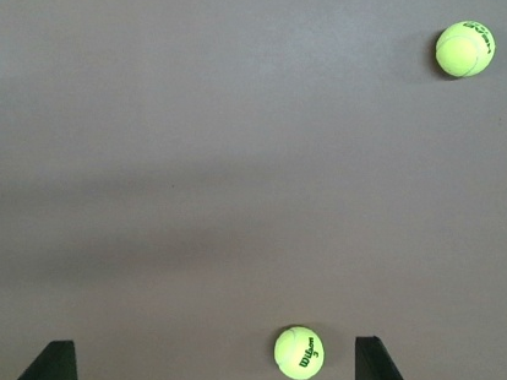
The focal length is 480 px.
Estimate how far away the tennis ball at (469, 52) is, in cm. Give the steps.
Actual size ≈ 6.6 cm
Endpoints: (446, 29), (484, 67)
Size in the image = sqrt((484 - 446)^2 + (67 - 29)^2) = 54 px
Depth = focal length * actual size / size in the image = 480 * 6.6 / 54 = 58.7 cm
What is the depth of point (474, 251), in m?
0.659
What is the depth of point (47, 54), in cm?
62.9
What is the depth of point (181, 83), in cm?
63.2
